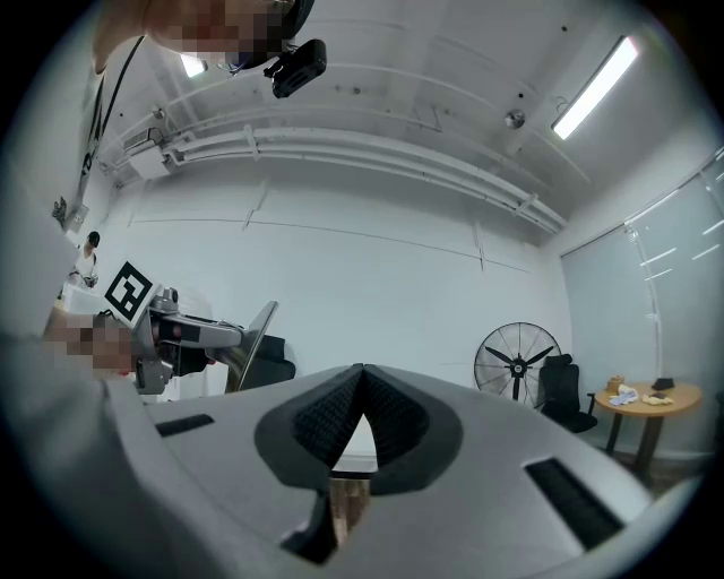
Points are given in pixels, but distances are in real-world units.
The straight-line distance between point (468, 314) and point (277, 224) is 2.03 m.
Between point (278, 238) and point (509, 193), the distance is 2.49 m.
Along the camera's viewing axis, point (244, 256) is 1.36 m out.
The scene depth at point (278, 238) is 1.45 m.
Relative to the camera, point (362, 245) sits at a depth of 1.53 m.
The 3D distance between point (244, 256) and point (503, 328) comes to 2.44 m.
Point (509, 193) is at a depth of 1.43 m.
